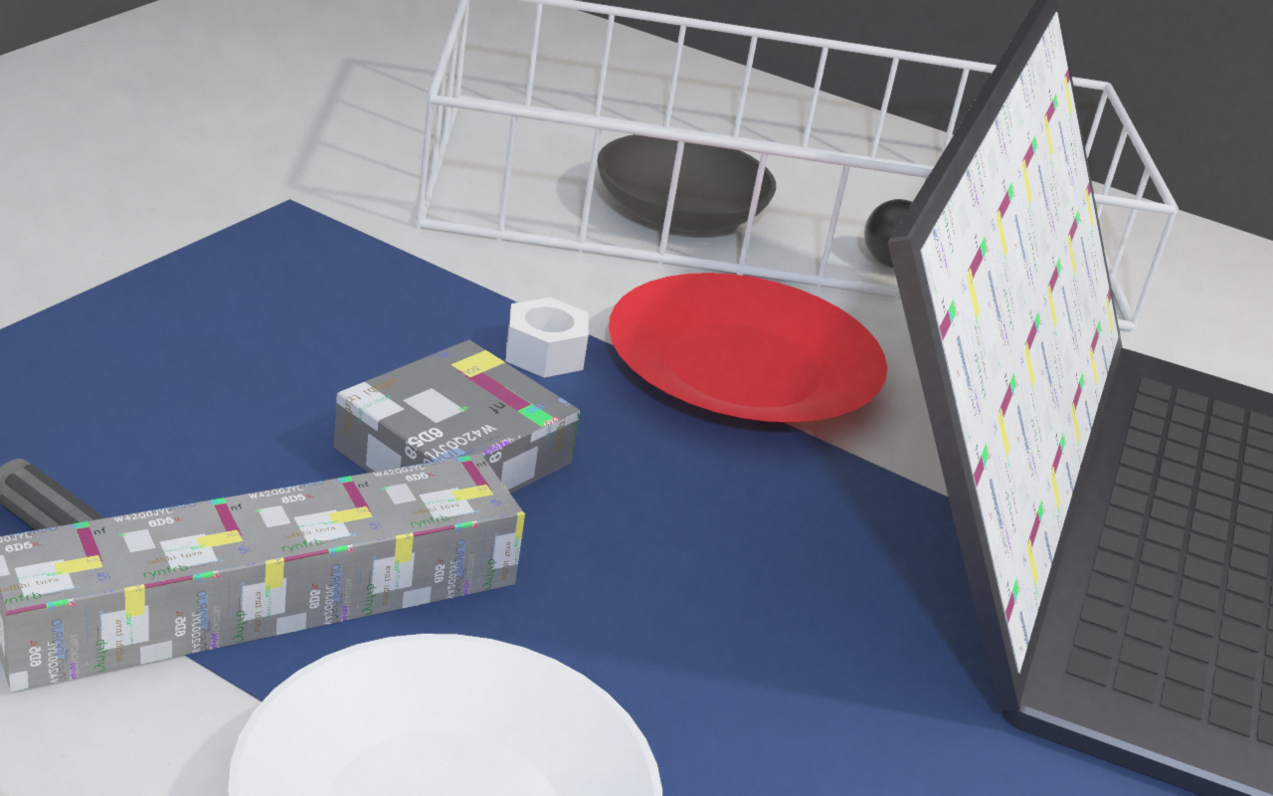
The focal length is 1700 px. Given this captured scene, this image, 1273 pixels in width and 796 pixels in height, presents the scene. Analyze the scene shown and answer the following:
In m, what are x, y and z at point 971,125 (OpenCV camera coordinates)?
(0.134, -0.109, 0.683)

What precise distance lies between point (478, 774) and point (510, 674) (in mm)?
42

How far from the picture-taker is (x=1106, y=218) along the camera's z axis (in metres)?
1.097

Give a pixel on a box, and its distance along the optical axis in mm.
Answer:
(250, 567), 626 mm

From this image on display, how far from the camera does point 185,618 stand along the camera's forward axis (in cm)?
62.5

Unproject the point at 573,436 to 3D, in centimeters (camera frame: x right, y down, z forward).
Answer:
(-2.8, 1.7, 76.6)

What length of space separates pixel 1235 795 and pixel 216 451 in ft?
1.446

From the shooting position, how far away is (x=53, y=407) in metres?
0.754

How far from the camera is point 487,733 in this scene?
617 mm

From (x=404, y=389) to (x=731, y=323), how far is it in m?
0.214

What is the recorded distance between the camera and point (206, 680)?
62.7 cm

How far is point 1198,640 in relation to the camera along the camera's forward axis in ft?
2.340

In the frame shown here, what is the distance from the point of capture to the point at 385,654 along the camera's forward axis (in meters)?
0.622

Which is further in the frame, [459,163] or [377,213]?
[459,163]

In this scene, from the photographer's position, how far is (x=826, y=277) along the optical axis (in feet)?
3.141

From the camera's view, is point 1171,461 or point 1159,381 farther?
point 1159,381

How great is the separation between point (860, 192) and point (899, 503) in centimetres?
33.8

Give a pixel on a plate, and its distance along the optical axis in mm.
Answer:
[748,347], 880 mm

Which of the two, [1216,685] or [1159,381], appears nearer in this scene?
[1216,685]
